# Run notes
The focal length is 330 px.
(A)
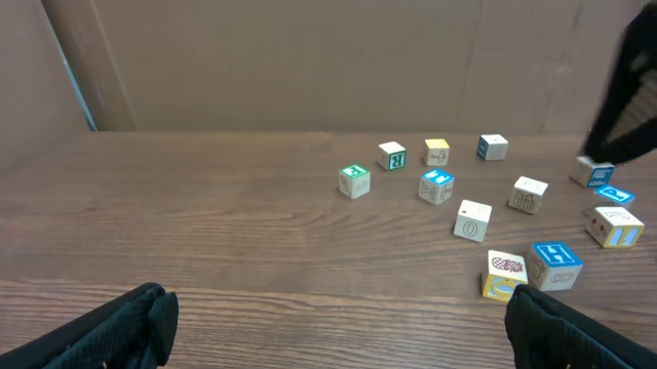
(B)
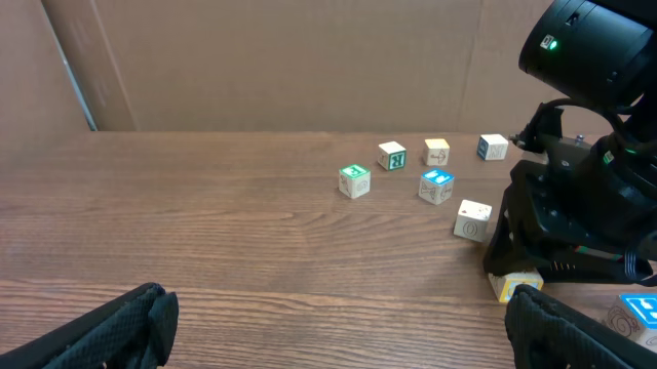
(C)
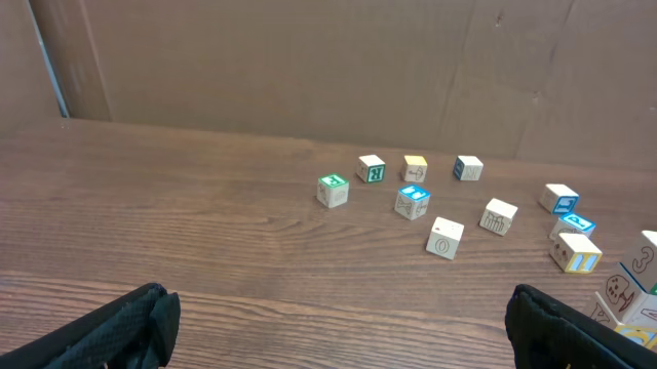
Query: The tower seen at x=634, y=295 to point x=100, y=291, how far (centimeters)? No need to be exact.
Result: 42
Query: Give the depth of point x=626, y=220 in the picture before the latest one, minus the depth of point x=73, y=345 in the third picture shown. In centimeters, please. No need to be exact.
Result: 13
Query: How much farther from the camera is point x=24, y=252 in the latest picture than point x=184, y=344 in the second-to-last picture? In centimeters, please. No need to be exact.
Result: 7
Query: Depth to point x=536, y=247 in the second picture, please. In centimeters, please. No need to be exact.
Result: 23
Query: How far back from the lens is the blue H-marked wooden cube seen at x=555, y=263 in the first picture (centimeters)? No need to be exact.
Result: 28
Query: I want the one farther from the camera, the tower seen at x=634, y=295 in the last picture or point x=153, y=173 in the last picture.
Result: point x=153, y=173 in the last picture
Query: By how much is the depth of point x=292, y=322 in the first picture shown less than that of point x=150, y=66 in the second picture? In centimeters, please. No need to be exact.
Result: 35
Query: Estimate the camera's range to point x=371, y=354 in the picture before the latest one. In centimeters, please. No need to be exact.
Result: 25
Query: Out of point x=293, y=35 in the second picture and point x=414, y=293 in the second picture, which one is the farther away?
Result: point x=293, y=35 in the second picture
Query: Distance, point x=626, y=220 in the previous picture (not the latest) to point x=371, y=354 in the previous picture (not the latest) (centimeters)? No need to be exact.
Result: 19
